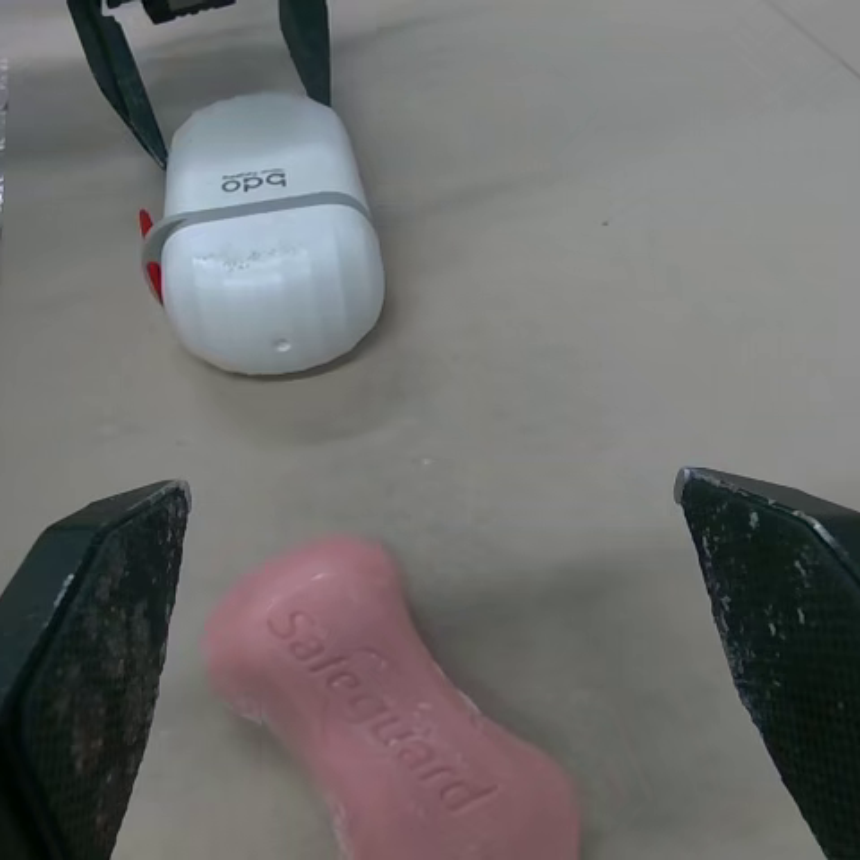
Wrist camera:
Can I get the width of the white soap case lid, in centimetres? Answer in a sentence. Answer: A gripper closing on the white soap case lid needs an opening of about 7.0 cm.
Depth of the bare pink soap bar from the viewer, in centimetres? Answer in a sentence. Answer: Looking through the camera, the bare pink soap bar is about 13.9 cm away.
